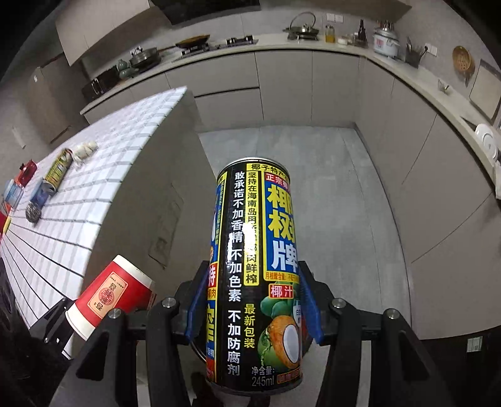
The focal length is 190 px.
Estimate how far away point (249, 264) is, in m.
0.087
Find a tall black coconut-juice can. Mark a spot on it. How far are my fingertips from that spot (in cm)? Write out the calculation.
Where the fingertips would meet: pixel (254, 269), depth ≈ 12.9 cm
Tall black coconut-juice can: pixel (254, 275), depth ≈ 8.4 cm
Forward = object depth - fingertip depth = 8.4 - 12.9 = -4.5 cm
Right of the fingertips ≈ 0.0 cm
Down from the fingertips ≈ -0.9 cm
Total distance = √(forward² + right² + down²) = √((-4.5)² + 0.0² + (-0.9)²) = 4.6 cm
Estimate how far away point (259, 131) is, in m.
1.656
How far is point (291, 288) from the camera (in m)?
0.088
